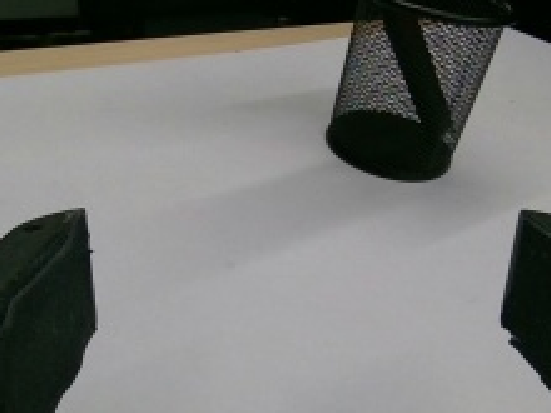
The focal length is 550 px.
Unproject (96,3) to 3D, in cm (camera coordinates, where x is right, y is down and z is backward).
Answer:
(-38.7, -43.7, -119.2)

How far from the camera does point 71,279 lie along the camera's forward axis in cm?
9.1

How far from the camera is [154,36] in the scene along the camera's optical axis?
3.561 ft

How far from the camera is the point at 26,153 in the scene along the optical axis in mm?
297

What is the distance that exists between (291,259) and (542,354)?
0.170 meters

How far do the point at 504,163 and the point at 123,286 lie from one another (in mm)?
275

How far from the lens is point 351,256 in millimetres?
267

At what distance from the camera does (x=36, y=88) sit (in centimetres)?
36.1

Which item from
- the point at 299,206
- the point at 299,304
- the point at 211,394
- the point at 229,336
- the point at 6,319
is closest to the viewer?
the point at 6,319

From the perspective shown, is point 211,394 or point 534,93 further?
point 534,93

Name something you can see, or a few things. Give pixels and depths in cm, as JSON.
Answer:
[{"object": "cup", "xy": [417, 78], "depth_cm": 30.0}]

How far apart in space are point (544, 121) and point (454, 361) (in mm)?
302

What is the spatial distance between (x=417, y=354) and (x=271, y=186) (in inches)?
5.04

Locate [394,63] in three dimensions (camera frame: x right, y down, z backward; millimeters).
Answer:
(64, -77, -300)

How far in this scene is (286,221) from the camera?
0.926 feet

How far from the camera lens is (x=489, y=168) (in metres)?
0.367

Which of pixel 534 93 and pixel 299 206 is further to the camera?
pixel 534 93

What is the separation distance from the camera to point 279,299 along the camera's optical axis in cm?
23.5
